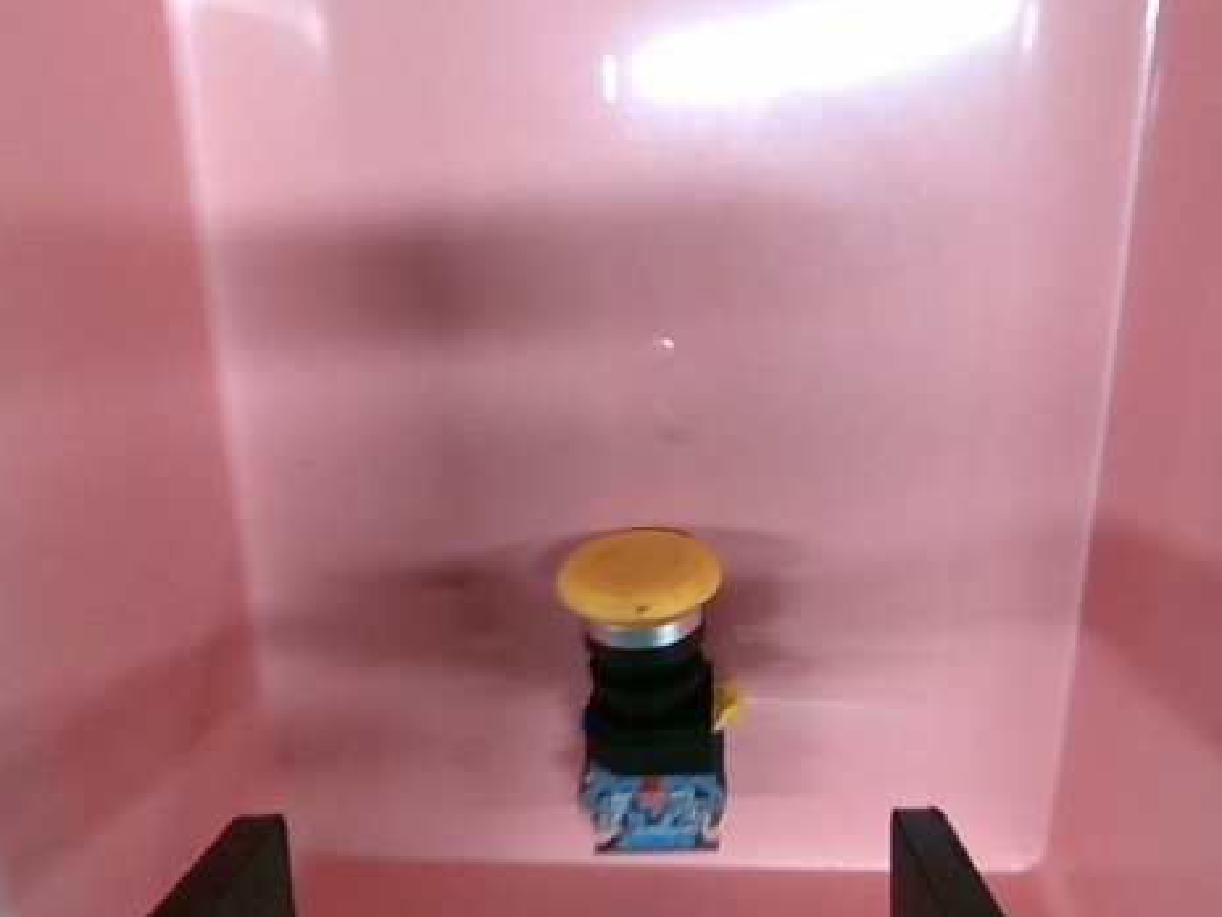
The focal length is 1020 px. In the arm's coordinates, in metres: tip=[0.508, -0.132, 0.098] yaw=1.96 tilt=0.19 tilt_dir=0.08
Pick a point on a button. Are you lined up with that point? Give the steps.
Button: at (641, 678)
Where the gripper would land: (626, 632)
Gap right in the image ≈ 0.003 m
Gap up in the image ≈ -0.014 m
Image right, in the arm's axes = (cos(yaw), sin(yaw)) = (cos(1.96), sin(1.96)) = (-0.379, 0.925)
Image up, in the arm's axes = (-sin(yaw), cos(yaw)) = (-0.925, -0.379)
Move = gap right × image right + gap up × image up = 0.003 × (-0.379, 0.925) + (-0.014) × (-0.925, -0.379) = (0.012, 0.008) m
Goal = tip + move = (0.508, -0.132) + (0.012, 0.008) = (0.520, -0.124) m
Distance to move = √(0.012² + 0.008²) = 0.014 m
Lined up (within 0.02 m)? 0.014 < 0.02, so yes
